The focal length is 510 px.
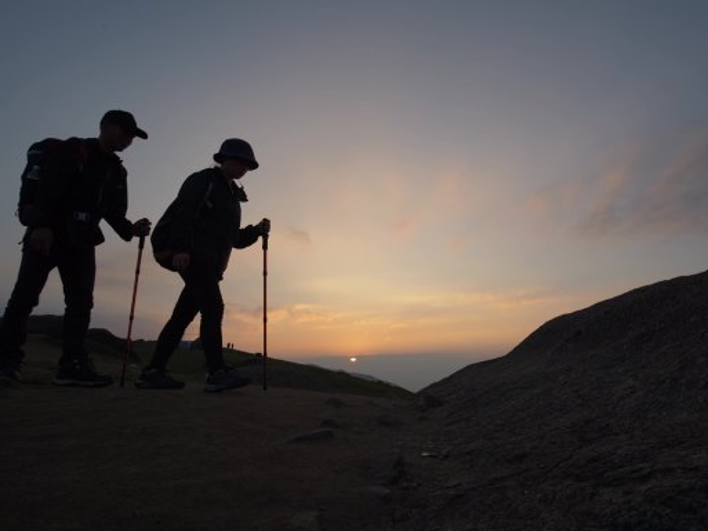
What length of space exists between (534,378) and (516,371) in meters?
1.17

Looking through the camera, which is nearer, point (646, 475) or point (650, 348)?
point (646, 475)

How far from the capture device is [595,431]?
3.16m

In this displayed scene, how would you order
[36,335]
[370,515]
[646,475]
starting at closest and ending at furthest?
[646,475], [370,515], [36,335]

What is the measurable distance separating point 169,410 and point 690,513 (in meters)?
3.87

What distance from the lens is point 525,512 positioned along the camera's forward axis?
2.34m

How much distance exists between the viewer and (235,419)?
4.38m

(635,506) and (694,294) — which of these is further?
(694,294)

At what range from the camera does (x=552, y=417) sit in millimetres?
3816

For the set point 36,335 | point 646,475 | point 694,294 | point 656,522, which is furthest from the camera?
point 36,335

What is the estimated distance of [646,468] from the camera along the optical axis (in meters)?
2.29

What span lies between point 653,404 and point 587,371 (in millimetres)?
1550

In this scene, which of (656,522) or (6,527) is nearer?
(656,522)

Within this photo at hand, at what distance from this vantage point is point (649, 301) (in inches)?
228

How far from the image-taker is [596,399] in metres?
3.77

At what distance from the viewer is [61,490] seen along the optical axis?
2.64m

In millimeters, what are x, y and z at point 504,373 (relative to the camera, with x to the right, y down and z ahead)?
(2095, 1498, 7032)

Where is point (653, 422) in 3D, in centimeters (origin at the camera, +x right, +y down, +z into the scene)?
(175, 92, 292)

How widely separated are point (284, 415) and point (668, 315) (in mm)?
3812

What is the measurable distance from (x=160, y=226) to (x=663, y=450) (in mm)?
5342

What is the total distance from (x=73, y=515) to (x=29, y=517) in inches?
6.7

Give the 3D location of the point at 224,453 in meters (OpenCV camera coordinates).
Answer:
(-0.85, 1.24, 3.43)

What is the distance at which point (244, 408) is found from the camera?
193 inches
